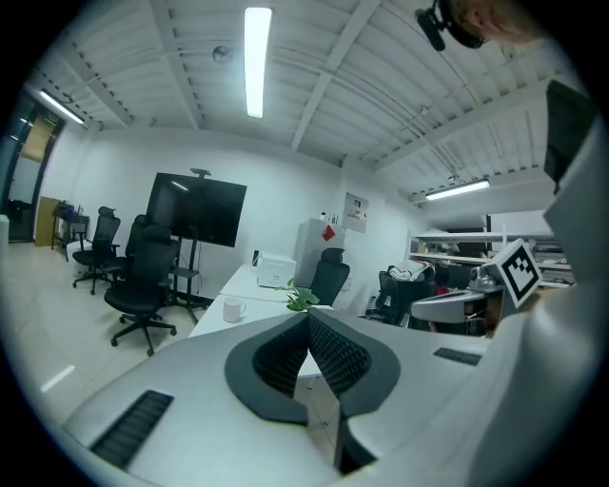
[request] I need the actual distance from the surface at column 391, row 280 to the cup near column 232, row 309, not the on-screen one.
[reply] 218.4cm.
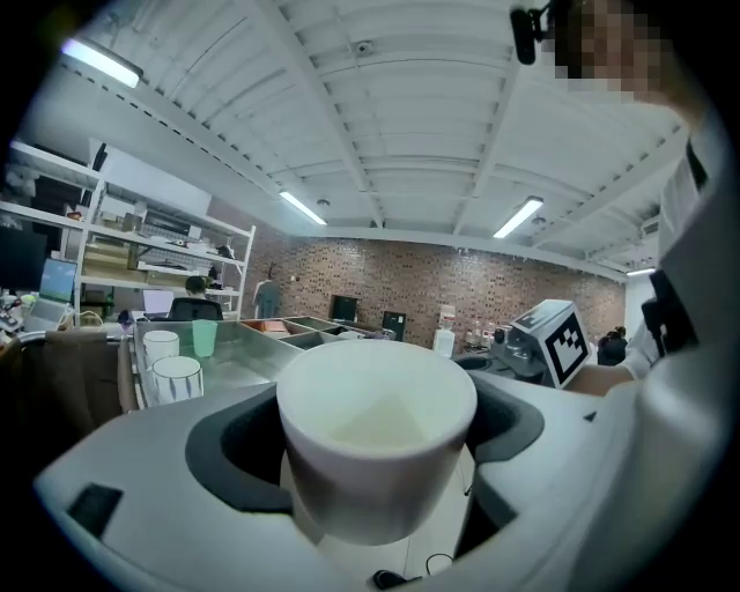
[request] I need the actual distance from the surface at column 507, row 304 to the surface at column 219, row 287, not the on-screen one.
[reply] 479.5cm.
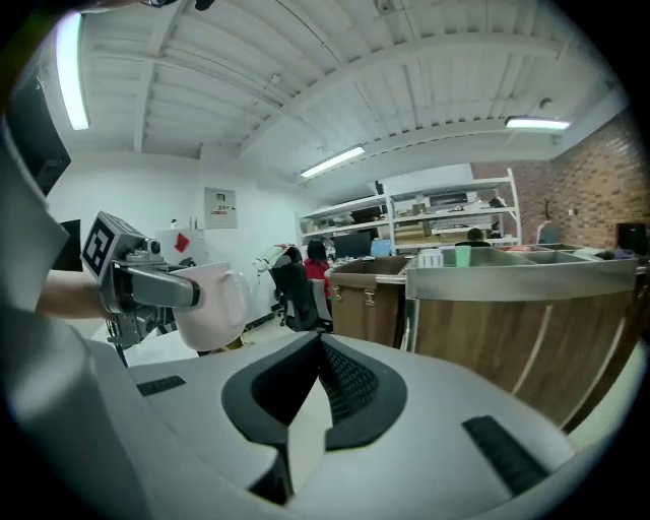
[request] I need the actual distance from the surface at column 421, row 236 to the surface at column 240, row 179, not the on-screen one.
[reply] 289.9cm.
